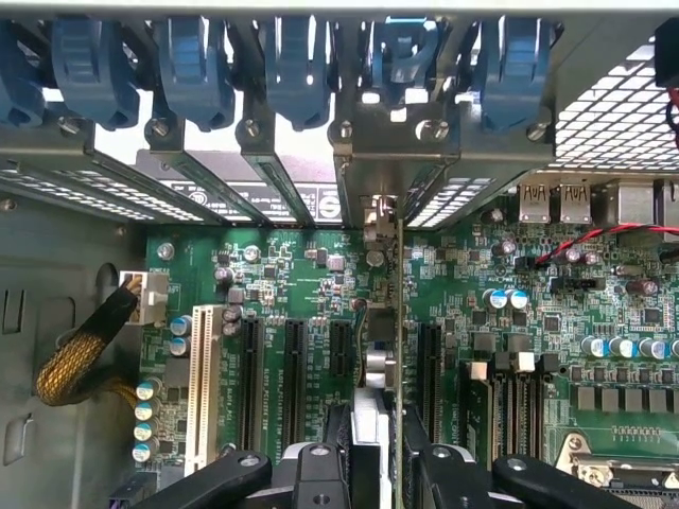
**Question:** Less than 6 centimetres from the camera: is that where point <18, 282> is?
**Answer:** No

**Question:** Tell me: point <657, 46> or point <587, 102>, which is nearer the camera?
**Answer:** Point <657, 46>

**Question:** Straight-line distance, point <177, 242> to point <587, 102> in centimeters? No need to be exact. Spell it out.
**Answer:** Seventeen centimetres

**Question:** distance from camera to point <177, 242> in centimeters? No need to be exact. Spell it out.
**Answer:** Twenty centimetres

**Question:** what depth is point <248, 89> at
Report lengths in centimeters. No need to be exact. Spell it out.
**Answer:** Nine centimetres

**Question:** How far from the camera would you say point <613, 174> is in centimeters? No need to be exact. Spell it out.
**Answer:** Sixteen centimetres

